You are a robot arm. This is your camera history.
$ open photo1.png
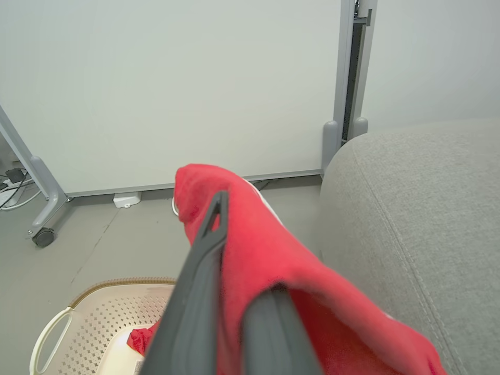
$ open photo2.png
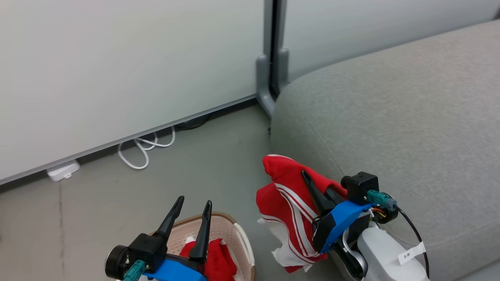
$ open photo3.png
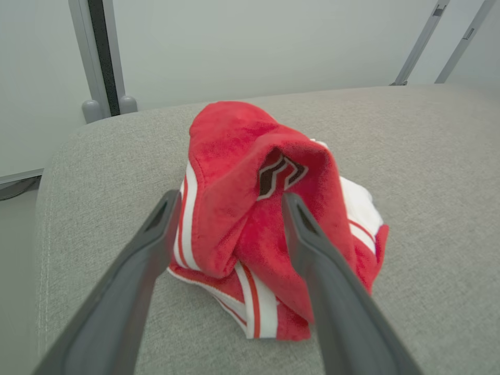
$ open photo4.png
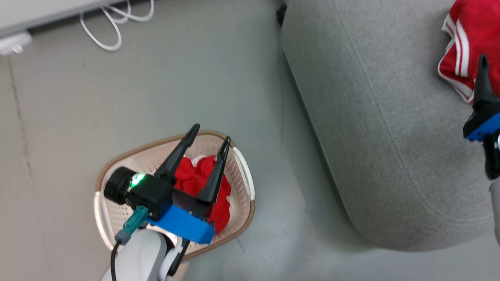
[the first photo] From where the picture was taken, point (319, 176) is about 929 mm away.
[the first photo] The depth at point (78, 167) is 817 mm.
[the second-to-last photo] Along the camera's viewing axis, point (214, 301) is 167 mm out.
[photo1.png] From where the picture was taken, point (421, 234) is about 263 mm away.
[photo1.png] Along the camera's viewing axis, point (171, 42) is 594 mm out.
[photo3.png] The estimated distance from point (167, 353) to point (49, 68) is 578 mm.
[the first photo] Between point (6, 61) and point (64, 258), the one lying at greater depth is point (64, 258).
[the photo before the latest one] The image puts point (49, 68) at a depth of 464 mm.
